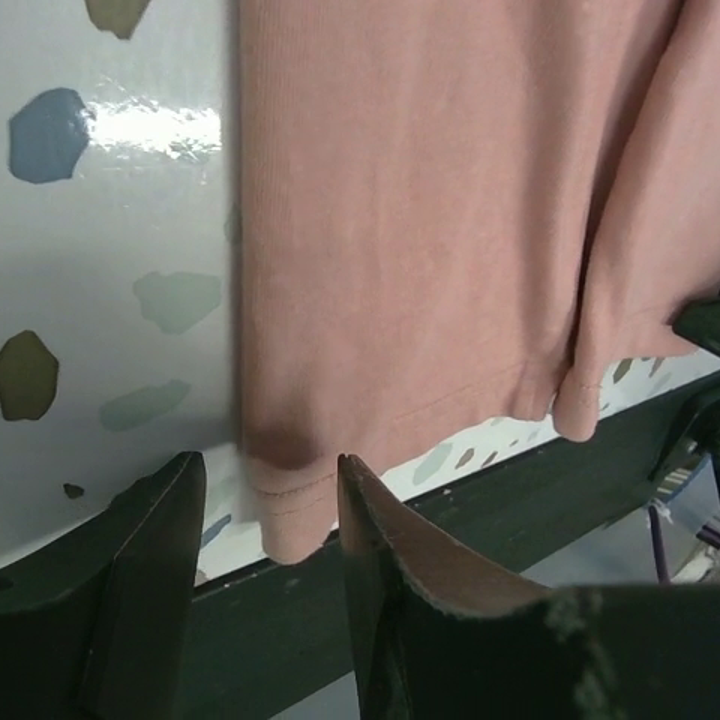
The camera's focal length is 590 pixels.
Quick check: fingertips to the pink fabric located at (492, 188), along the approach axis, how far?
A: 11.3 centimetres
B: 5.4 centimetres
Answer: B
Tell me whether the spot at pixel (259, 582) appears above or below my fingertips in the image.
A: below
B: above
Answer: A
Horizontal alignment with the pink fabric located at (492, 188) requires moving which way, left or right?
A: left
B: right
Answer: B
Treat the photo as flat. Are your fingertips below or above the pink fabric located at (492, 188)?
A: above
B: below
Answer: B
